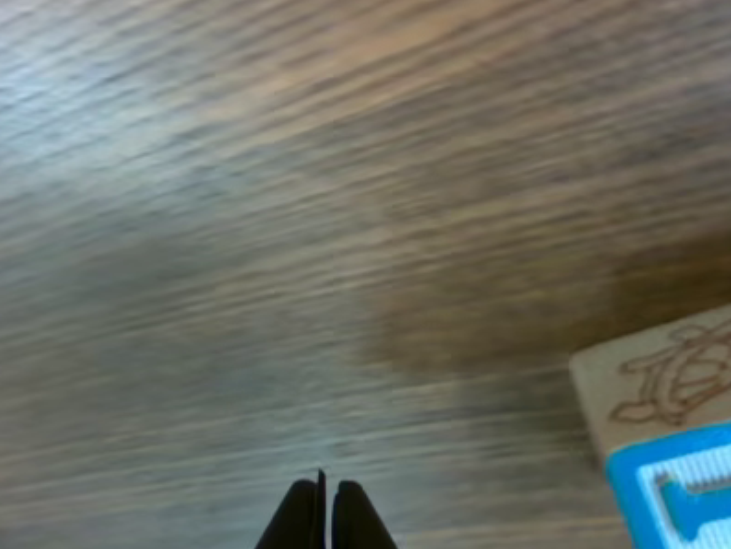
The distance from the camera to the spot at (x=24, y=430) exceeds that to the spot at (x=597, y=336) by 3.1 centimetres.
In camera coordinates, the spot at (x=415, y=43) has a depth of 9.5 centimetres.
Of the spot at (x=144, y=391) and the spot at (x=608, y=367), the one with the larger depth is the spot at (x=144, y=391).
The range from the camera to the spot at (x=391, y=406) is 11.5 centimetres.
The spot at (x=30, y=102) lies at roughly 10.9 centimetres from the camera.
